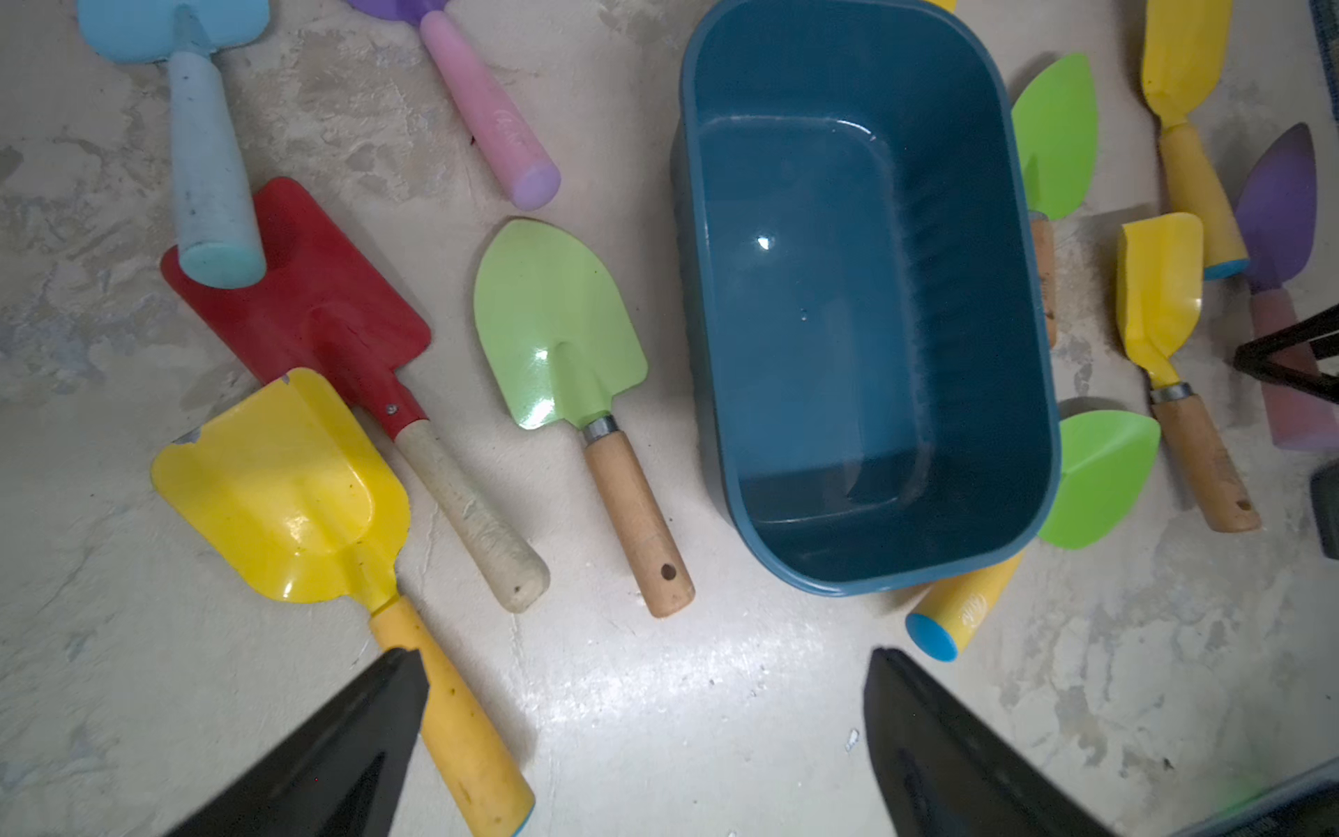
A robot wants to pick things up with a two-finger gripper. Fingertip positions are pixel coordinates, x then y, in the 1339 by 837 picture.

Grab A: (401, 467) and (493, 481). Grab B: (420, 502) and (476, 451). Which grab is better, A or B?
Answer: B

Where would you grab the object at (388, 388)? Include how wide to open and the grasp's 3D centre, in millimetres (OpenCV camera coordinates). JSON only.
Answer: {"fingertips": [[411, 505], [484, 444]], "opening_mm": 40, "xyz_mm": [-89, 28, 211]}

